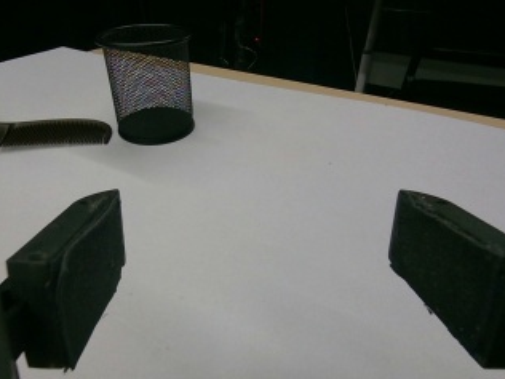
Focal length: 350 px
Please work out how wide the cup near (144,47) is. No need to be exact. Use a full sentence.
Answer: To grasp the cup near (144,47), the gripper must open about 76 mm.
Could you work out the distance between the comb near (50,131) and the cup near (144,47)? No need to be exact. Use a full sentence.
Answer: From the comb near (50,131) to the cup near (144,47) it is 148 mm.
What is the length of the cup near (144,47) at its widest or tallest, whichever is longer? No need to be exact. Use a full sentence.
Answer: Based on the photo, the length of the cup near (144,47) is estimated at 126 mm.
